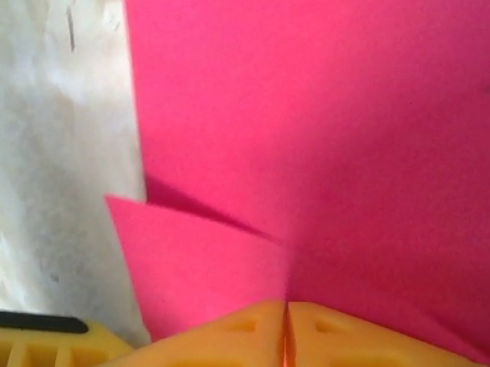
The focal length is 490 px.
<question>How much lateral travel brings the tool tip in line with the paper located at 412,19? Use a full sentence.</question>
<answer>The horizontal offset in the image from the tool tip to the paper located at 412,19 is 1.5 cm to the right.</answer>
